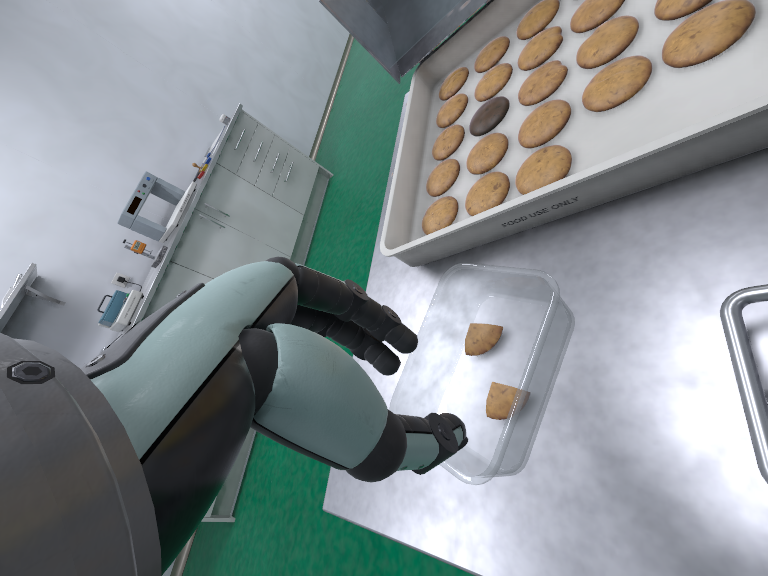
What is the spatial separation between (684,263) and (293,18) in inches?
200.07

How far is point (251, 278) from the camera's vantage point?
0.10m

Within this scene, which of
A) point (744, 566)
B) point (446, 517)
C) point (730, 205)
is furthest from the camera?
point (446, 517)

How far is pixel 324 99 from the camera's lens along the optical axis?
13.658 ft

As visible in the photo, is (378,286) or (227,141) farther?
(227,141)

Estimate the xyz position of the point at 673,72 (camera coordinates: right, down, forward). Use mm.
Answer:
(281, -209, 345)

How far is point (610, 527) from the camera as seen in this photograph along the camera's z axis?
0.25 metres

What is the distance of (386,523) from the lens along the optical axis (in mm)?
385

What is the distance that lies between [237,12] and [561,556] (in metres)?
4.75

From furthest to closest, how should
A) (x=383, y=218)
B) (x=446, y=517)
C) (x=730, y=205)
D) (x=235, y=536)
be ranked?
(x=235, y=536) → (x=383, y=218) → (x=446, y=517) → (x=730, y=205)

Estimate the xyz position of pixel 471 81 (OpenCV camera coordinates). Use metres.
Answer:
(0.151, -0.355, 0.610)

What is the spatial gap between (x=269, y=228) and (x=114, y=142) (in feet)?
4.21

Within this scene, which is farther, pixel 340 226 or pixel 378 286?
pixel 340 226

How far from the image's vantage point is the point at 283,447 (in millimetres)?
2036

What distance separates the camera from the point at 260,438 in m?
2.27

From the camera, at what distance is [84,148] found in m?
2.48

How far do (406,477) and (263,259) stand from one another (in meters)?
2.41

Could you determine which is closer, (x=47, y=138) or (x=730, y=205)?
(x=730, y=205)

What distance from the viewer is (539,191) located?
1.121 ft

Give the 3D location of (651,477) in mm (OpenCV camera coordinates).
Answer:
(183, 130, 243)

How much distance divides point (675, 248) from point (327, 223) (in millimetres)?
2720

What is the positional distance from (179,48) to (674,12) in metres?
3.88

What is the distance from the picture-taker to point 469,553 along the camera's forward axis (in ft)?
1.02
